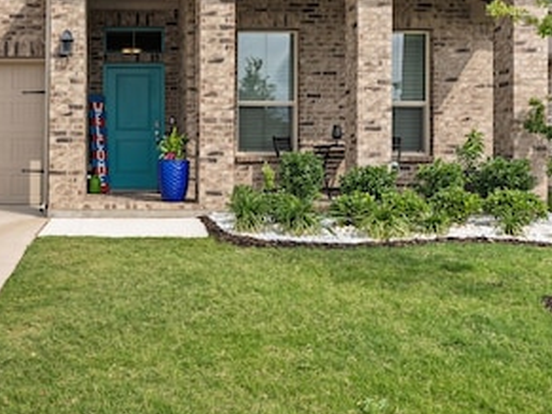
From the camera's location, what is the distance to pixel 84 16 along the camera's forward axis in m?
8.76

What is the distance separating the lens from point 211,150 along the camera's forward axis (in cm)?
904

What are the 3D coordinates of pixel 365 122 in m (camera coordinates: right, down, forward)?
(1.27, -1.26, 9.42)

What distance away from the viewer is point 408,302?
194 inches

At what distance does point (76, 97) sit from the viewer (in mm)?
8700

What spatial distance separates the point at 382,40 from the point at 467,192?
2573 millimetres

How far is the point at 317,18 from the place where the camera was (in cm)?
1061

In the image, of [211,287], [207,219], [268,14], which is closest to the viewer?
[211,287]

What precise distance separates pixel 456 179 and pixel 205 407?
6456mm

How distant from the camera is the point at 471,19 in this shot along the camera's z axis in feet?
36.3

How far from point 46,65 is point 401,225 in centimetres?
581

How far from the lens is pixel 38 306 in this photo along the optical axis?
442 cm

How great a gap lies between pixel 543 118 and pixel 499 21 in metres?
1.93

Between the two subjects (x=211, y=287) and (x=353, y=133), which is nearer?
(x=211, y=287)

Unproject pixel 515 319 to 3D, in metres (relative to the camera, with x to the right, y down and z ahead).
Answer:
(1.60, 0.76, 4.60)

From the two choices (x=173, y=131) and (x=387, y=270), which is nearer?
(x=387, y=270)

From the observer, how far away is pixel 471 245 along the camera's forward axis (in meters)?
7.26

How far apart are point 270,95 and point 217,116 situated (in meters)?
1.89

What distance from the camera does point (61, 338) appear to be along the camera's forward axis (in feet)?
12.4

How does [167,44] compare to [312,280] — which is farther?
[167,44]

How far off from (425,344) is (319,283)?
146cm

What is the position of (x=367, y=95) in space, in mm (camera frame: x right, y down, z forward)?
(1302, -1651, 9426)

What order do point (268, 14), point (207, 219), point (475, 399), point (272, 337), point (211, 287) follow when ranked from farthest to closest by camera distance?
point (268, 14) → point (207, 219) → point (211, 287) → point (272, 337) → point (475, 399)
